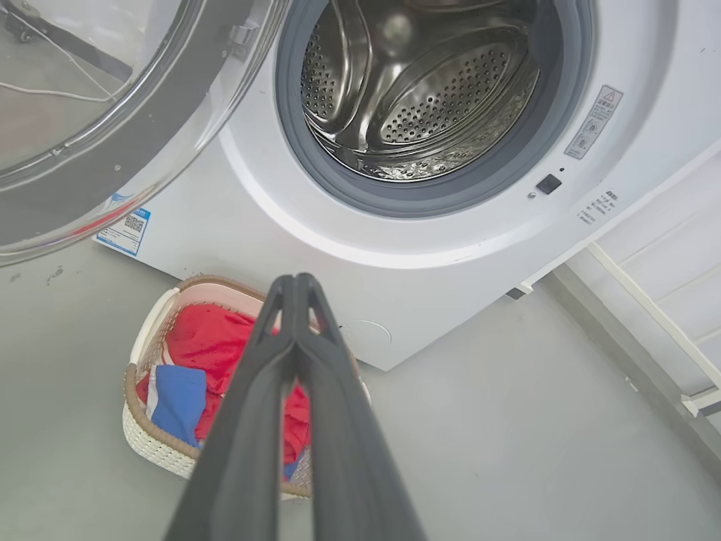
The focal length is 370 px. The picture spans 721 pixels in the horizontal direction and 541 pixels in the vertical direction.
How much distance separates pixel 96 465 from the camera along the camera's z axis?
0.409 metres

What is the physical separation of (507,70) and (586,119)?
0.377 m

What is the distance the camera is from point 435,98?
786mm

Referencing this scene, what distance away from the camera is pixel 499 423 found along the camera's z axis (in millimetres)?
945

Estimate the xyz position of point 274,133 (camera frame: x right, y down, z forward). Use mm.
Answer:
(-109, -173, 450)

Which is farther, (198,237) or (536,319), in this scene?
(536,319)

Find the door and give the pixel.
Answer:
[21,128]

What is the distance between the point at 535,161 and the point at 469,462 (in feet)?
2.051

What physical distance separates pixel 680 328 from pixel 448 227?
73.12 inches

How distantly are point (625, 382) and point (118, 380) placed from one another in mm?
1780

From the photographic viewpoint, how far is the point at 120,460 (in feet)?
1.399

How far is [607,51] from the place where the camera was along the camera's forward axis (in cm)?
39.4

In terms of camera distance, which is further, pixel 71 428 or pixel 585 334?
pixel 585 334

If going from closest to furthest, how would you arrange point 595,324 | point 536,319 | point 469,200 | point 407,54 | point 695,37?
1. point 695,37
2. point 469,200
3. point 407,54
4. point 536,319
5. point 595,324

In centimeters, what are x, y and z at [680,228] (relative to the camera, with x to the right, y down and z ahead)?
(142.3, -18.7, 178.1)

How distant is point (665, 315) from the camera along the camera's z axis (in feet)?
6.074

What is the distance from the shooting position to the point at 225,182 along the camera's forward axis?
0.474 metres

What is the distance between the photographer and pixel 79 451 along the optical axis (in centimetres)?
40.5
